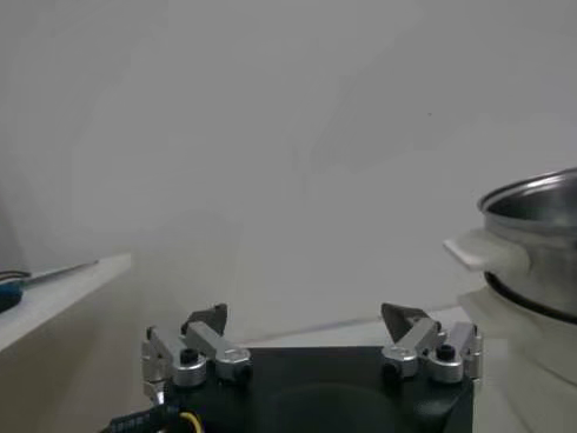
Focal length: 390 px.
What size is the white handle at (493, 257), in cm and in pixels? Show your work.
Physical size ≈ 7.2 cm
Opposite edges: (453, 239), (526, 272)
Size in the image = √((526 − 453)² + (272 − 239)²) = 80 px
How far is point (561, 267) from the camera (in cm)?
27.0
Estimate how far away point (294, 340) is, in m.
0.66
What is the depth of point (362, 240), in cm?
65.6
